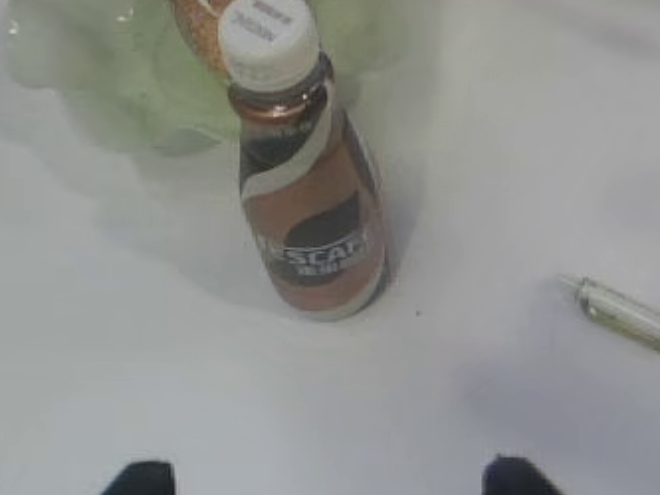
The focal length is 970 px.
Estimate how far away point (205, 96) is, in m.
0.511
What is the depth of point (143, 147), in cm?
50.5
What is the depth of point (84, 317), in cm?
46.0
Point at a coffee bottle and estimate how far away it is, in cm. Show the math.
Pixel: (308, 175)
Opposite edges: (239, 168), (359, 139)
Size in the image = sqrt((359 - 239)^2 + (168 - 139)^2) = 123 px
Real size ≈ 4.5 cm
Distance = focal length * real size / size in the image = 970 * 4.5 / 123 = 35.5 cm
